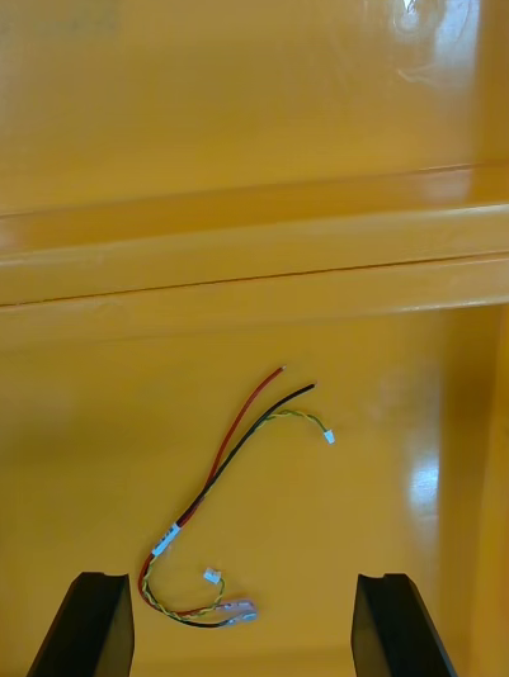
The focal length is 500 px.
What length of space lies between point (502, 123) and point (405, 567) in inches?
8.79

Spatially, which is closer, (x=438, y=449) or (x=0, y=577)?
(x=438, y=449)

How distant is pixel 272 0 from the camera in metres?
0.17

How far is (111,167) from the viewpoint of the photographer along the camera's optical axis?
19.3cm

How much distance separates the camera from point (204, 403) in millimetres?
232

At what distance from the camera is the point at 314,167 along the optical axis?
0.20 m

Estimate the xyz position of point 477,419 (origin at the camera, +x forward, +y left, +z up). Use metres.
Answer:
(0.240, -0.107, -0.039)

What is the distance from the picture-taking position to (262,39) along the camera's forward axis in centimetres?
17.9

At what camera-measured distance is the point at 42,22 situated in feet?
0.57

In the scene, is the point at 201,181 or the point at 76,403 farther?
the point at 76,403

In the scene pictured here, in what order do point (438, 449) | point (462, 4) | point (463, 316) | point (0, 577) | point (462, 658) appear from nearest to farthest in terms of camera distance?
point (462, 4), point (463, 316), point (438, 449), point (0, 577), point (462, 658)

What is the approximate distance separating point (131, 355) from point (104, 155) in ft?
0.28

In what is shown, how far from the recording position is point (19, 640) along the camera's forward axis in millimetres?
284

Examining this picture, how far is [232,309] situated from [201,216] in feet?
0.12

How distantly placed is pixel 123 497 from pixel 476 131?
227 mm

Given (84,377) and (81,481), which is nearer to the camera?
(84,377)

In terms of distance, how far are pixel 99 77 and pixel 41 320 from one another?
96 mm

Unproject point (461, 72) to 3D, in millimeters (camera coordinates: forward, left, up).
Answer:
(185, -76, 98)

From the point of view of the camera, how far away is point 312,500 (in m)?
0.25

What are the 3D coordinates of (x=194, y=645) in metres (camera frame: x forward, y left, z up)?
(0.289, 0.035, -0.181)

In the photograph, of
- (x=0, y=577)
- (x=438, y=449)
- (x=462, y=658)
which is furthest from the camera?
(x=462, y=658)

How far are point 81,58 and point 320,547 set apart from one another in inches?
9.78

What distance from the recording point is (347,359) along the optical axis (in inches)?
8.90
